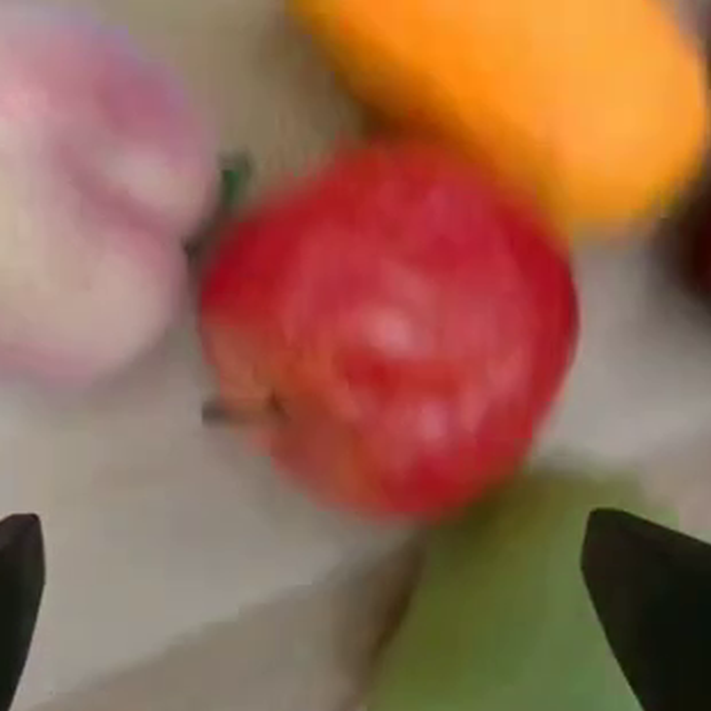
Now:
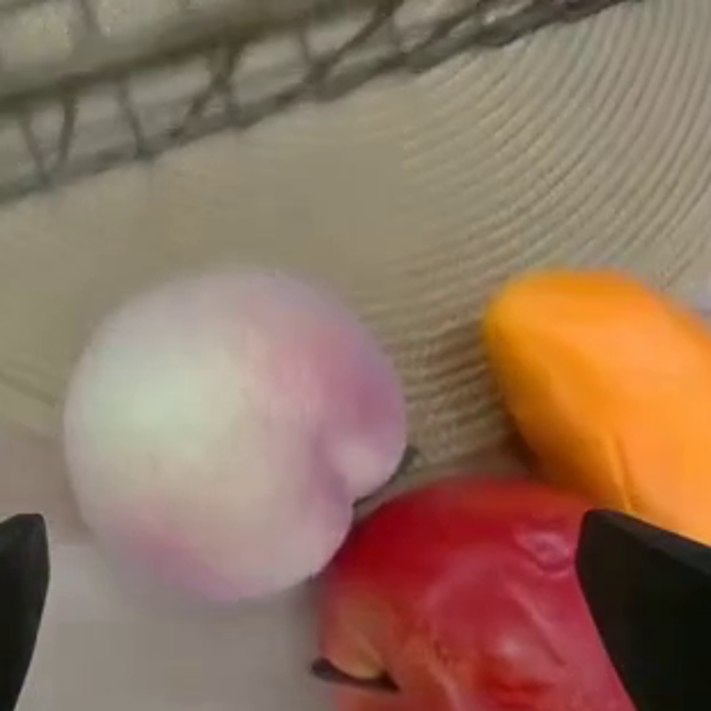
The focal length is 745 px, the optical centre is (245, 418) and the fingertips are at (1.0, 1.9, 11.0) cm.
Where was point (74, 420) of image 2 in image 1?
out of view
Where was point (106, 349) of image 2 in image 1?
out of view
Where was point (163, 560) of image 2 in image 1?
out of view
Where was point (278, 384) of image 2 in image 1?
[3, 115]
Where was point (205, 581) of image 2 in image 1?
[43, 366]
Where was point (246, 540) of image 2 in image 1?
[55, 304]
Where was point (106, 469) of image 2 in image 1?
out of view
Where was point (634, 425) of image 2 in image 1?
[478, 50]
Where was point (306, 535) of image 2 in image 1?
[116, 276]
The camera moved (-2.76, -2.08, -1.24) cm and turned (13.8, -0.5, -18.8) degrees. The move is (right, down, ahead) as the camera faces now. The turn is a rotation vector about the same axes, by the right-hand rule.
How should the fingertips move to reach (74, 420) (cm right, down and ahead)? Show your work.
In image 1: out of view, so can't triangulate
Depth: about 15.3 cm
Right of the camera = (x - centre x) * depth / focal length = (74 - 245) * 15.3 / 745 = -3.5 cm
Down from the camera = (y - centre y) * depth / focal length = (420 - 418) * 15.3 / 745 = 0.0 cm
From the fingertips = (right, down, depth) - fingertips = (-3.5, 0.0, 15.3) - (1.0, 1.9, 11.0) = (-4.5, -1.9, 4.3) cm
Between the fingers? no
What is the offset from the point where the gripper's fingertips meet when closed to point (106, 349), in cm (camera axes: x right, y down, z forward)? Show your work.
In image 1: out of view, so can't triangulate
Depth: about 15.2 cm
Right of the camera = (x - centre x) * depth / focal length = (106 - 245) * 15.2 / 745 = -2.8 cm
Down from the camera = (y - centre y) * depth / focal length = (349 - 418) * 15.2 / 745 = -1.4 cm
From the fingertips = (right, down, depth) - fingertips = (-2.8, -1.4, 15.2) - (1.0, 1.9, 11.0) = (-3.8, -3.3, 4.2) cm
Between the fingers? no
